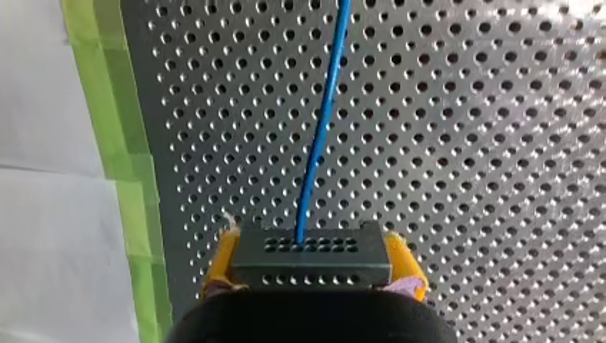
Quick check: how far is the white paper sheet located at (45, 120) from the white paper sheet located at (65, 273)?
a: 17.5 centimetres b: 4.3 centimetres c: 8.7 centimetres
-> a
